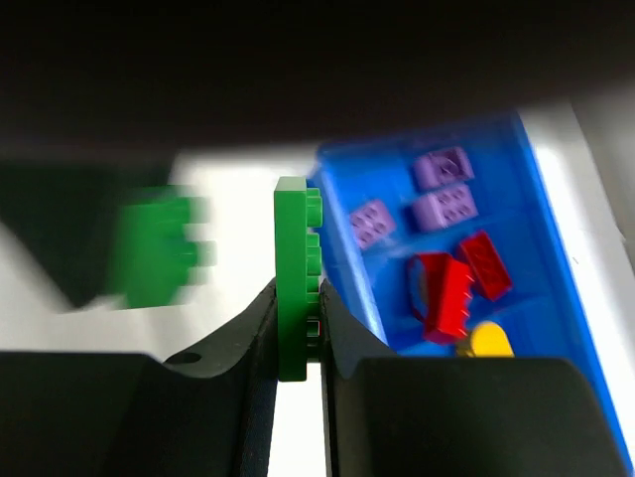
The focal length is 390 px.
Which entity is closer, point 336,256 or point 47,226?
point 47,226

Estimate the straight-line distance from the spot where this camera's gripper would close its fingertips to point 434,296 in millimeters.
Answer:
206

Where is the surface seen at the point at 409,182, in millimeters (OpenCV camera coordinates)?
(94, -64, 398)

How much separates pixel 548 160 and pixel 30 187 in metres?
0.51

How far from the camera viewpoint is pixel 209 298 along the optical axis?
33.9cm

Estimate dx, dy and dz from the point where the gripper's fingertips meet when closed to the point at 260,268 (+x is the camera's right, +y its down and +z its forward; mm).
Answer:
(-46, 5, 205)

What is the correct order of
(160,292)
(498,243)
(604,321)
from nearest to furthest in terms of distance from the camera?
1. (160,292)
2. (498,243)
3. (604,321)

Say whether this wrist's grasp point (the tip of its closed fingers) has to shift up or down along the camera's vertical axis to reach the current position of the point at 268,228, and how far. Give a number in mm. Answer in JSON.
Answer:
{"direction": "up", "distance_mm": 32}

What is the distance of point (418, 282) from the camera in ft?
1.18

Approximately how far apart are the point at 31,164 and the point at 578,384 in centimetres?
11.3

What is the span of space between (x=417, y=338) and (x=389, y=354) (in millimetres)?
291

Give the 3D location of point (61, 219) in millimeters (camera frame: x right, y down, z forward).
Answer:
(-65, -6, 98)

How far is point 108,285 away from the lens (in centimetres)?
11.0

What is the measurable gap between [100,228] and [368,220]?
28.0 cm

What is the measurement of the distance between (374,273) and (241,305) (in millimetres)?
129

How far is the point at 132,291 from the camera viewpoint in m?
0.12

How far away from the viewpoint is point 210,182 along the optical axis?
351mm

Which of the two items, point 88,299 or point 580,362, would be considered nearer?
point 88,299

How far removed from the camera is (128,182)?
9.8cm

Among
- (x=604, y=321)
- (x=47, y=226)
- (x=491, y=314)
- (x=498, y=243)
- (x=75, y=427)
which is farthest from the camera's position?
(x=604, y=321)

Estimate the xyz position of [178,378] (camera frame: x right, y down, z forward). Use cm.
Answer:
(-1.5, 1.5, 4.3)

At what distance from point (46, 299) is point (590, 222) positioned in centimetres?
57.2

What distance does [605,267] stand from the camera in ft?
1.51

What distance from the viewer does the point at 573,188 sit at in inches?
18.19

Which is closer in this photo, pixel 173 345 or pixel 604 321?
pixel 173 345

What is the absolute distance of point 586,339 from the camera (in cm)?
33.6

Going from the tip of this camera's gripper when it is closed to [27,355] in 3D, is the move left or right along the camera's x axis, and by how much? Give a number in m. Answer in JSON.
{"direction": "left", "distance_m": 0.020}
